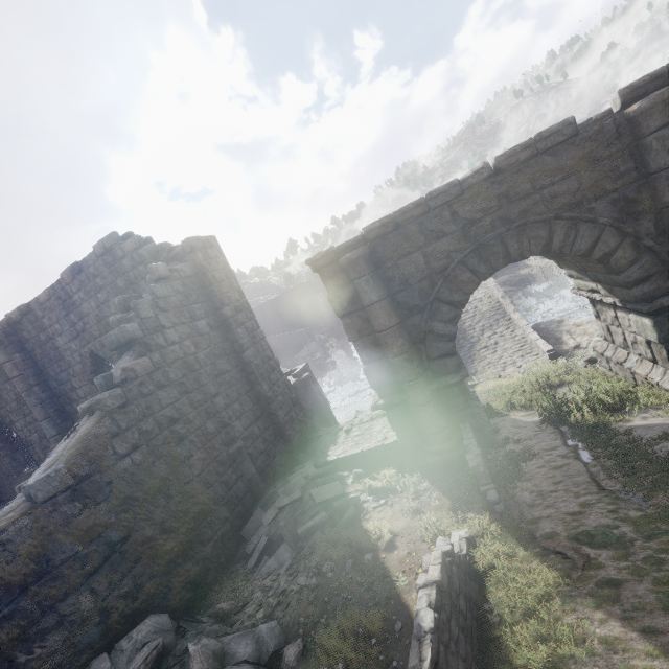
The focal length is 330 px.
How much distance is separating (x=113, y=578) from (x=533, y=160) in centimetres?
1026

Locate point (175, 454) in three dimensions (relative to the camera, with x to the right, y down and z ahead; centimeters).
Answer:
(-342, 256, 717)

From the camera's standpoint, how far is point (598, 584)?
354cm

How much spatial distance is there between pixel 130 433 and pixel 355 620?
5.13 metres

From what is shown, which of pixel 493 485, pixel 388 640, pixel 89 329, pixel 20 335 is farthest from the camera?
pixel 20 335

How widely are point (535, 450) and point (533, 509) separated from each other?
1887 mm

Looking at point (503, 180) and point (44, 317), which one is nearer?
point (503, 180)

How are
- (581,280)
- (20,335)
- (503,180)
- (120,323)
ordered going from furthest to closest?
(20,335)
(581,280)
(120,323)
(503,180)

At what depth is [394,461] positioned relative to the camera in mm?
8180

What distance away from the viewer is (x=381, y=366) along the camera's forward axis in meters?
7.80

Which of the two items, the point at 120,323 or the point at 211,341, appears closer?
the point at 120,323

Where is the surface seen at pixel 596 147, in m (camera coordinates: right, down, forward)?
(4.71, -3.35, 6.01)

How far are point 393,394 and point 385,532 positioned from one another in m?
2.91

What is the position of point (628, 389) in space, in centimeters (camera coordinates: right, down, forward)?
(678, 126, 770)

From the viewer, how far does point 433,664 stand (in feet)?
9.17

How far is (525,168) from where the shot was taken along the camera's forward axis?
6.31 m

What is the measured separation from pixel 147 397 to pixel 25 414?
12324 millimetres

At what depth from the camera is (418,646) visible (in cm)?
292

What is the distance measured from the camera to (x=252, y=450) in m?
9.23

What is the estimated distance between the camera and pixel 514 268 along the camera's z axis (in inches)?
1342

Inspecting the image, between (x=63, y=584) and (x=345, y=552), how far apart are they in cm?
427

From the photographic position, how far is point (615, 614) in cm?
321

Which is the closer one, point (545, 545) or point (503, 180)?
point (545, 545)
